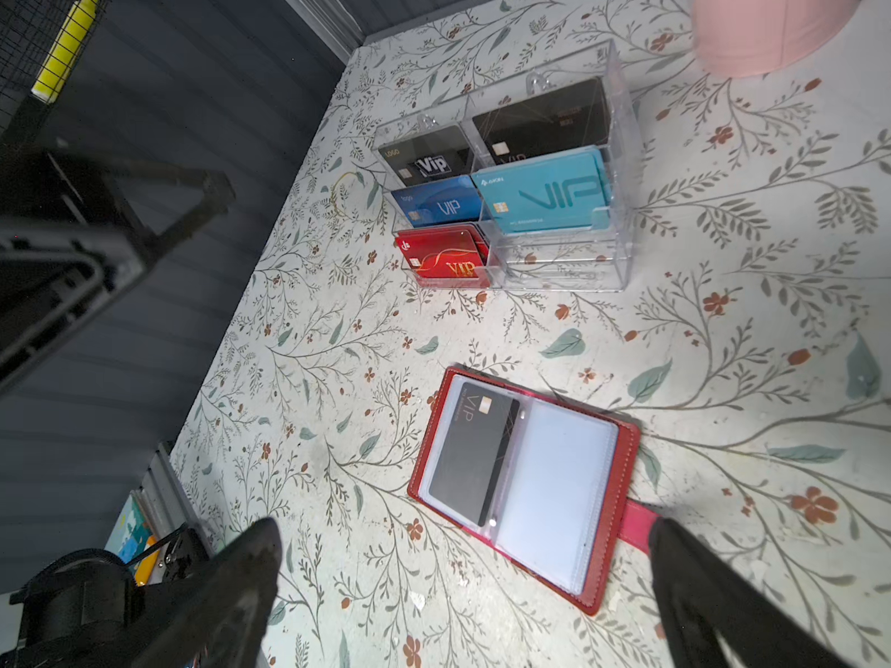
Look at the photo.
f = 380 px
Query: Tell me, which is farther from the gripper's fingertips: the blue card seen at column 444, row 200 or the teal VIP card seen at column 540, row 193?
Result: The blue card.
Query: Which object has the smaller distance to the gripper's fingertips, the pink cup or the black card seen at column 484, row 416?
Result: The black card.
